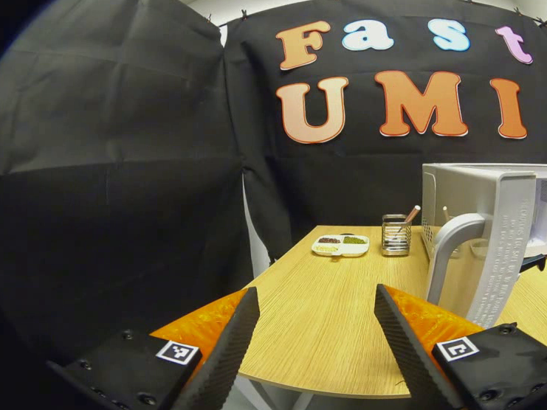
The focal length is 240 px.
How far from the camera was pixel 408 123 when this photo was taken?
757mm

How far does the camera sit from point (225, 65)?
1048 millimetres

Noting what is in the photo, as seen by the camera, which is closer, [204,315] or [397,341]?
[397,341]

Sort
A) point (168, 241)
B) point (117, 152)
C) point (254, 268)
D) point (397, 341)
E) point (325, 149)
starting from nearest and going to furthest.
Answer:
1. point (397, 341)
2. point (117, 152)
3. point (168, 241)
4. point (325, 149)
5. point (254, 268)

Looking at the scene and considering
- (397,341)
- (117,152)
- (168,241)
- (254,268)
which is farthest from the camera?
(254,268)

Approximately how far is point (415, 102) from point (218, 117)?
2.802ft

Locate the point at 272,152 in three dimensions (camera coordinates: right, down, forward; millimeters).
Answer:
(-11, -283, 1096)

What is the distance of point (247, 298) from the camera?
13.5 centimetres

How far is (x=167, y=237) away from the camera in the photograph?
2.462ft

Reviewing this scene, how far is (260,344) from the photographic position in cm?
28.4

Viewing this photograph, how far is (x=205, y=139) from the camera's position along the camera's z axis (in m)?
0.914

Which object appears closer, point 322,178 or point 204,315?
point 204,315

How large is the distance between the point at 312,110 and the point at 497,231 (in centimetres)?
96.1

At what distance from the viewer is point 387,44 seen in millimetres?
715

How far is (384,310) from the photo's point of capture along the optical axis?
113 mm

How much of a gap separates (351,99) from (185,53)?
0.777 metres

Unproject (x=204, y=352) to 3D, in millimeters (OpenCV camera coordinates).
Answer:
(-31, 68, 76)

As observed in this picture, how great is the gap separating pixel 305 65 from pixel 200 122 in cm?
55.5

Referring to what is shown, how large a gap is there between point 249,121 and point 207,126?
0.785 feet

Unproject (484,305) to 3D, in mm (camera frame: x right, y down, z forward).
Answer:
(140, 85, 99)

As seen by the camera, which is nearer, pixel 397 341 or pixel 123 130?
pixel 397 341

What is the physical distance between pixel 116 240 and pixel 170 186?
0.284m

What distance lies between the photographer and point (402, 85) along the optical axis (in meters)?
0.720
